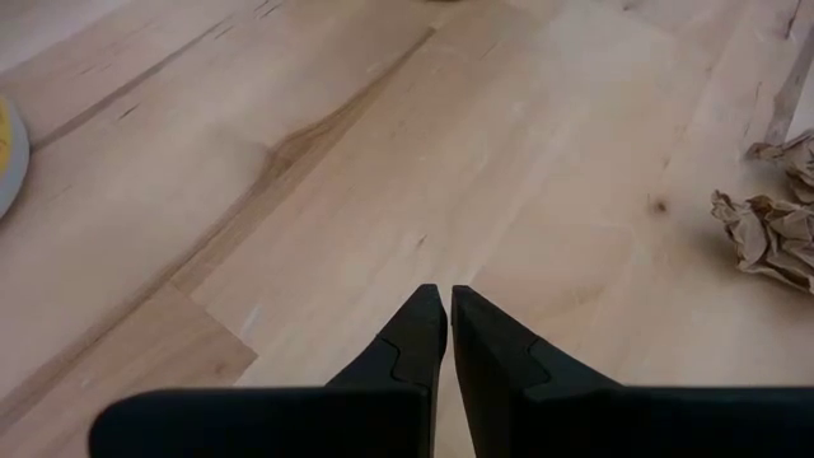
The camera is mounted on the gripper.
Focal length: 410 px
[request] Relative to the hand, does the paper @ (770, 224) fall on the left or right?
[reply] Right, I think.
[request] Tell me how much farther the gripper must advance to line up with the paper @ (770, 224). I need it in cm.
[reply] Around 5.3 cm forward.
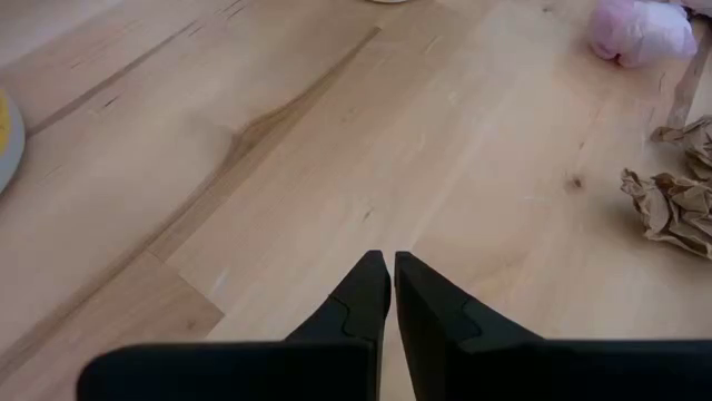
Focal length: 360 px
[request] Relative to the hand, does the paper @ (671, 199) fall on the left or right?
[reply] Right, I think.
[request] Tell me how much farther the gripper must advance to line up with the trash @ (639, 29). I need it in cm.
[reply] Around 12.5 cm forward.
